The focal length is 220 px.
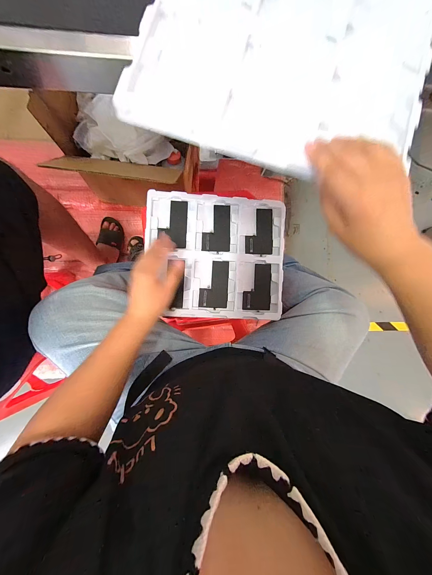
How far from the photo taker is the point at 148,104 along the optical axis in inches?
8.98

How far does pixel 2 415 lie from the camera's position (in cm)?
59.9

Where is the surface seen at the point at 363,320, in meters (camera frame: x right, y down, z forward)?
(0.359, 0.081, 0.529)

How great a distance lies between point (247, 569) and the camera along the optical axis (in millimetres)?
130

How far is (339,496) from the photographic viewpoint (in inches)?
11.39

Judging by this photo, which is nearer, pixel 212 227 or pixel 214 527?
pixel 214 527

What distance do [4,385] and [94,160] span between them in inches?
24.63

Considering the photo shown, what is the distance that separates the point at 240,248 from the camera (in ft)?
1.66

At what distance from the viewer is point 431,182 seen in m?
1.12

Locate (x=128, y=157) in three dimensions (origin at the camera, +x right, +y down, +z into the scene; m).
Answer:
(-0.266, -0.396, 0.661)

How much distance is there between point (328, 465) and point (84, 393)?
1.156 feet

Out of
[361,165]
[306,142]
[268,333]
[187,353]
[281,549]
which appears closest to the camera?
[281,549]

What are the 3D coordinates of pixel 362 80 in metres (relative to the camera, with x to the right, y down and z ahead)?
(0.161, -0.229, 0.239)

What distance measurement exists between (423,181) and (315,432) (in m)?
1.45

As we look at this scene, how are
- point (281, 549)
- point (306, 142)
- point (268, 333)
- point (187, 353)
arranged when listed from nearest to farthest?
1. point (281, 549)
2. point (306, 142)
3. point (187, 353)
4. point (268, 333)

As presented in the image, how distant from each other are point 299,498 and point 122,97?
37.4cm

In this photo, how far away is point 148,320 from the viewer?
34.2cm

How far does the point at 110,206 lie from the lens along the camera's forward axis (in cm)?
91.2

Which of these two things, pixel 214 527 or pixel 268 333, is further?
pixel 268 333

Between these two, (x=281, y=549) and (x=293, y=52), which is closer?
(x=281, y=549)

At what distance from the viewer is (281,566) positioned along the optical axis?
0.435 ft

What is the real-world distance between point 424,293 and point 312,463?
0.28 m

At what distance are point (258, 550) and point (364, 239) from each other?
258 millimetres
